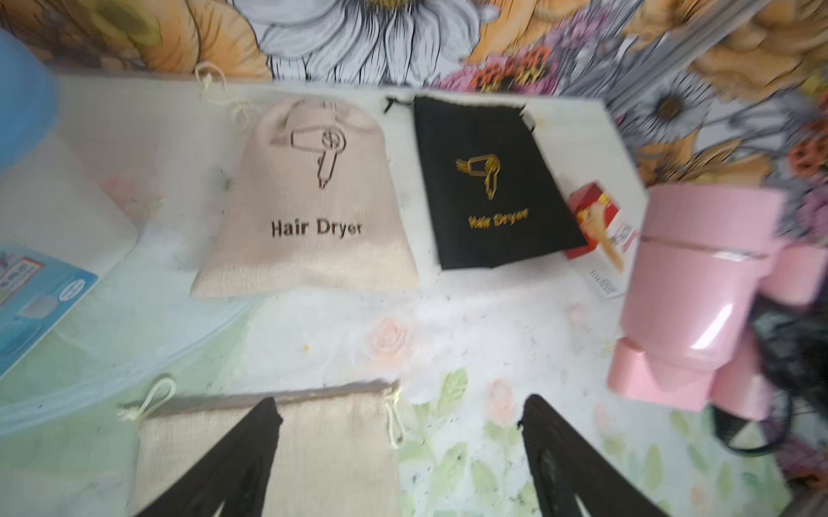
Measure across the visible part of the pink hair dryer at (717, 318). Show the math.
Physical size ~ 15.6 cm
Edge pixels: (698, 410), (746, 188)
Apparent size = sqrt((746 - 698)**2 + (410 - 188)**2) = 227 px
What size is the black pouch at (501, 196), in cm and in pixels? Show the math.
Physical size ~ 24.0 cm
Edge pixels: (483, 105), (515, 261)
Apparent size = sqrt((515 - 483)**2 + (261 - 105)**2) = 159 px
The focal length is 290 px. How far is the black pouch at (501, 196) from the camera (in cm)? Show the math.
Depth = focal length * physical size / apparent size = 290 * 24.0 / 159 = 43.8 cm
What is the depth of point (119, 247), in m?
0.246
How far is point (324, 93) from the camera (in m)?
0.402
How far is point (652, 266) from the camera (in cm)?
20.2
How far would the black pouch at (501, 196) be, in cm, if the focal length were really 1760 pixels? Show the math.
Depth = focal length * physical size / apparent size = 1760 * 24.0 / 159 = 265.7 cm
